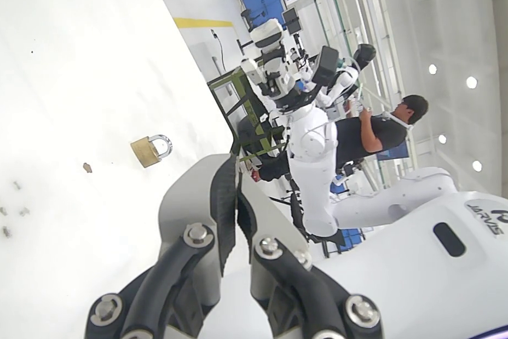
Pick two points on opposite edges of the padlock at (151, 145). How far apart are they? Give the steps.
Actual span ≈ 4.3 cm
Endpoints: (147, 136), (159, 161)
Span in pixels = √((159 - 147)² + (161 - 136)²) = 28 px
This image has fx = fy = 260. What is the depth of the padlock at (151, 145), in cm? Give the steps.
Distance from the camera = focal length · actual span / span in pixels = 260 · 4.3 / 28 = 39.9 cm
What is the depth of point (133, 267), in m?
0.343
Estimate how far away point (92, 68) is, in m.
0.382
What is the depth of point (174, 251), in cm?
8.6
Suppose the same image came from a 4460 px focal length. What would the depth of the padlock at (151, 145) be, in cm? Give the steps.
Distance from the camera = focal length · actual span / span in pixels = 4460 · 4.3 / 28 = 684.9 cm
